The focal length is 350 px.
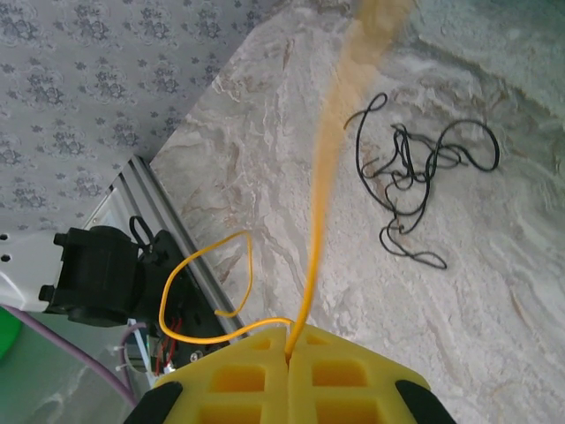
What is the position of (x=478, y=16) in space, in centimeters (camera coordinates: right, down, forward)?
(18.2, -18.3, 31.9)

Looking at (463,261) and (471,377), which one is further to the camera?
(463,261)

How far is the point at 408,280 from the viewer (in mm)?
274

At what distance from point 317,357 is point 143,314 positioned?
1.078ft

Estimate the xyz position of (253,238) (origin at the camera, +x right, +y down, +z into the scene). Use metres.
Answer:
(-0.033, 0.029, 0.384)

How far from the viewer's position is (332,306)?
0.996 feet

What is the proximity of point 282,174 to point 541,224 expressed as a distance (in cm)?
24.4

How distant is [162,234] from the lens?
0.47 metres

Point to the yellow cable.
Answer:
(335,132)

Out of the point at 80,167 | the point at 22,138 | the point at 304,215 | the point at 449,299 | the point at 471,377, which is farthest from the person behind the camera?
the point at 80,167

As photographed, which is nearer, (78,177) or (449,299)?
(449,299)

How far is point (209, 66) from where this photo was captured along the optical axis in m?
0.60

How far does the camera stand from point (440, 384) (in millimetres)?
238

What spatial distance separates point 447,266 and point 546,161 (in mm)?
103

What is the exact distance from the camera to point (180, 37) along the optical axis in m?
0.55

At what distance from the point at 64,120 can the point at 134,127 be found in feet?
0.34

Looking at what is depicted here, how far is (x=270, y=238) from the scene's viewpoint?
1.212 ft

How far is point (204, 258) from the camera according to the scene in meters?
0.42
